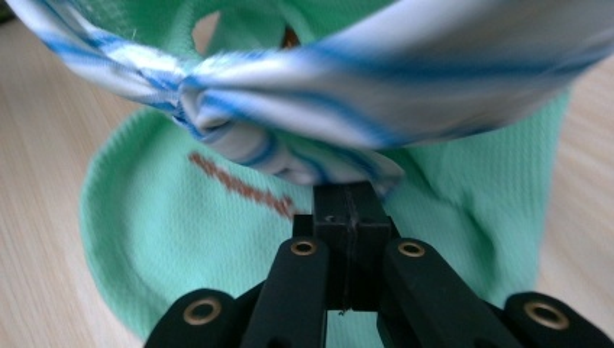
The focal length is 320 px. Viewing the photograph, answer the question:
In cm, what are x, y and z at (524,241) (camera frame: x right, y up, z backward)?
(7.8, -2.4, -11.1)

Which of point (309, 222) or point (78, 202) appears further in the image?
point (78, 202)

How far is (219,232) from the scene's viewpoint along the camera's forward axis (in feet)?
0.349

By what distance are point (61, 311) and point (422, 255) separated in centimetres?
13.4

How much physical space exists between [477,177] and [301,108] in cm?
7.0

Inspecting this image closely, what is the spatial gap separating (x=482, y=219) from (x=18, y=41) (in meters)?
0.292

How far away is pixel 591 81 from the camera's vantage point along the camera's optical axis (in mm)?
142

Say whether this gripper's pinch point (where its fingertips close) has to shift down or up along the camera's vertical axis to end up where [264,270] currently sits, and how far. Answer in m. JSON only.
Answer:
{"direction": "down", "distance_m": 0.023}

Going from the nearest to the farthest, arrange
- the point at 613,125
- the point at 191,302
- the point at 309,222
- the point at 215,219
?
the point at 191,302, the point at 309,222, the point at 215,219, the point at 613,125

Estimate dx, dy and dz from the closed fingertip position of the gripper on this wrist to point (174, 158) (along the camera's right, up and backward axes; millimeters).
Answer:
(-65, 13, -21)

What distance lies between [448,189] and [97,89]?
0.619ft

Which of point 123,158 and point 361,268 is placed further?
point 123,158

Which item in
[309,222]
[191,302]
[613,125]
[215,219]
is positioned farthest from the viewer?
[613,125]

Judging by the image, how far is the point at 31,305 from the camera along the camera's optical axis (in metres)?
0.122

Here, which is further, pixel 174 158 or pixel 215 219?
pixel 174 158

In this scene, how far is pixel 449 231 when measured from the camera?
9.9 centimetres

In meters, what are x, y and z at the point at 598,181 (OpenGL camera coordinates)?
(0.112, -0.003, -0.120)

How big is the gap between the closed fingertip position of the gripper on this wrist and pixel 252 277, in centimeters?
3.9

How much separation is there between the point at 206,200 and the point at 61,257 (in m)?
0.072

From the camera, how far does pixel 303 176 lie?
91mm

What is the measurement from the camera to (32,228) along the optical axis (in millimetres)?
139

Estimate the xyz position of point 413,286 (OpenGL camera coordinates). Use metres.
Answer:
(0.019, -0.020, -0.055)

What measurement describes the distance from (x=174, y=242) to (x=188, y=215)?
0.044ft

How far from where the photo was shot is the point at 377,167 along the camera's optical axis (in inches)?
3.82

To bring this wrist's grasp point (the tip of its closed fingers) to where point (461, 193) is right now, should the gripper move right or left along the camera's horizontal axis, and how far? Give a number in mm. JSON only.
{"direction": "right", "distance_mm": 41}

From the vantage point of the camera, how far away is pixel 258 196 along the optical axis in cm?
11.0

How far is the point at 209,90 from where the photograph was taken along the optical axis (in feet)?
0.204
